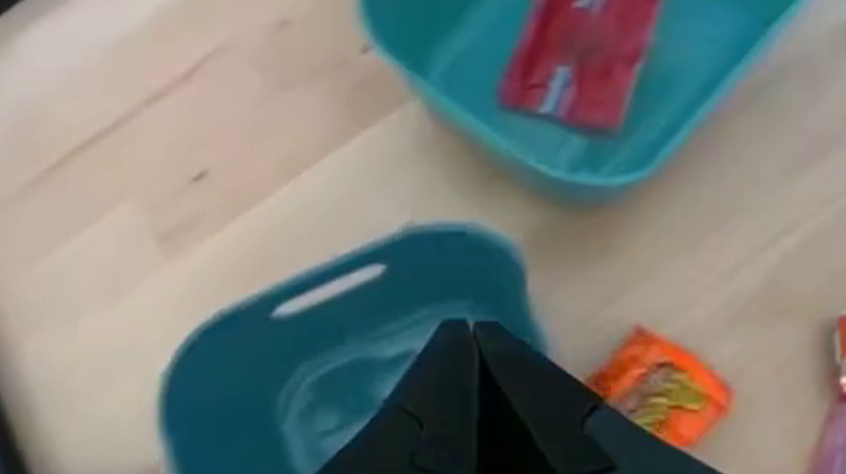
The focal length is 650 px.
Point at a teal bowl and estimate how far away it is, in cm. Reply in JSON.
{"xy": [284, 374], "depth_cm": 29.8}
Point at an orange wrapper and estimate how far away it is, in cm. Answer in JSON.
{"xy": [654, 382], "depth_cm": 26.9}
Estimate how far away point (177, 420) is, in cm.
24.0
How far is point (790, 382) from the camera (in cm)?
27.2
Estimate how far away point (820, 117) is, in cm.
29.6
